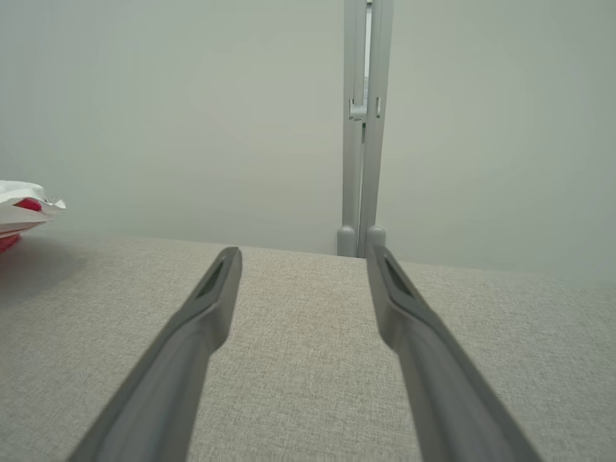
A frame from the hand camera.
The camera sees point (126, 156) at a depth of 27 inches.
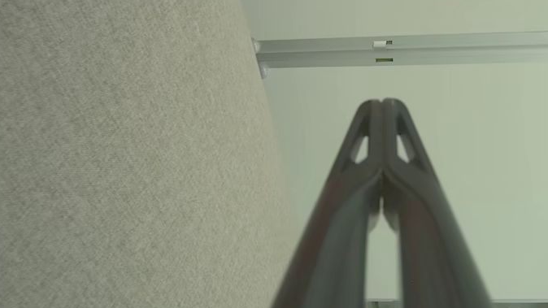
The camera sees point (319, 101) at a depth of 32 inches.
